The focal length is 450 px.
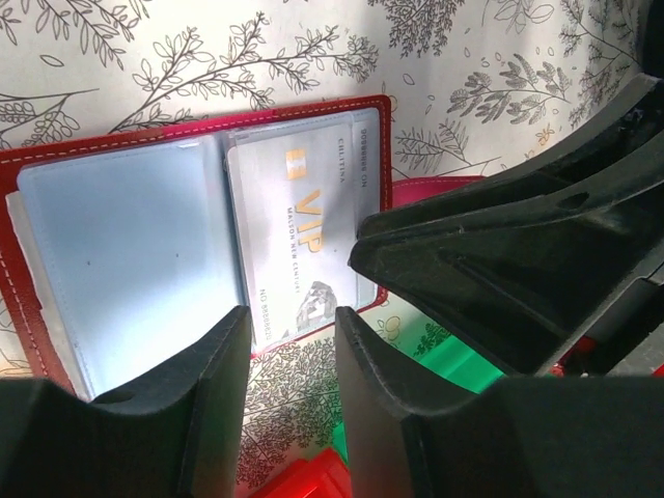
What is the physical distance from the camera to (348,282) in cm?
20.9

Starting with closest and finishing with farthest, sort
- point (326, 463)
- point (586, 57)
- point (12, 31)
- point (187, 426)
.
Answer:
point (187, 426), point (12, 31), point (326, 463), point (586, 57)

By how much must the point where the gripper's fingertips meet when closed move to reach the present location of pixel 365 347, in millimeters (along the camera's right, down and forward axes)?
(20, 2, -45)

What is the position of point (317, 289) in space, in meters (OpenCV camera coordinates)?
(-0.007, 0.018, 0.199)

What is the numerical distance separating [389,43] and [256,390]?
16.7cm

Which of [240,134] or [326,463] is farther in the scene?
[326,463]

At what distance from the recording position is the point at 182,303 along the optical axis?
6.33 inches

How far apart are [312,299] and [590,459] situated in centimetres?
17.0

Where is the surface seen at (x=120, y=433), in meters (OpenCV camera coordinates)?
(-0.022, 0.019, 0.044)

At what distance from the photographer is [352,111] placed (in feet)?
0.621

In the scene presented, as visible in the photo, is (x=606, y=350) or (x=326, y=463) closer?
(x=606, y=350)

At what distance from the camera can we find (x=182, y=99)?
14.8 cm

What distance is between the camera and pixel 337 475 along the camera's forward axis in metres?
0.204

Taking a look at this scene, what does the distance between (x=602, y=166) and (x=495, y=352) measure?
0.256 feet

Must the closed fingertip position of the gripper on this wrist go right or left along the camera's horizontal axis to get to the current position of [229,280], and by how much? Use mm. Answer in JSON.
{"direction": "left", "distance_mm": 27}

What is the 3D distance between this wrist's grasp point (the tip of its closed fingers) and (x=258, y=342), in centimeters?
4.9

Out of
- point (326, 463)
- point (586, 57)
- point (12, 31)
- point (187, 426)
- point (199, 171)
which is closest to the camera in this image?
point (187, 426)

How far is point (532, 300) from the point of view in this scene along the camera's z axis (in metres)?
0.159

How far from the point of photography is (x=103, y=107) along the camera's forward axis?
0.441ft

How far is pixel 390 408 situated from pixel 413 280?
11.2cm

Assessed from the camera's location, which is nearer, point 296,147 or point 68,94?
point 68,94

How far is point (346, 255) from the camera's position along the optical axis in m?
0.203

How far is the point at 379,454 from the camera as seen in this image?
7.2 centimetres

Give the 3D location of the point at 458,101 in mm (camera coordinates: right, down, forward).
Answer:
(63, -74, 228)

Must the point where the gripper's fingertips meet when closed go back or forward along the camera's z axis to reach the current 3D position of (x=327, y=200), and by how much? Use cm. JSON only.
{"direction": "forward", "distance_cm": 4.0}

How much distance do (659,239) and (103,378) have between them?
17.9 centimetres

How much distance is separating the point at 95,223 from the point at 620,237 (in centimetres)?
16.1
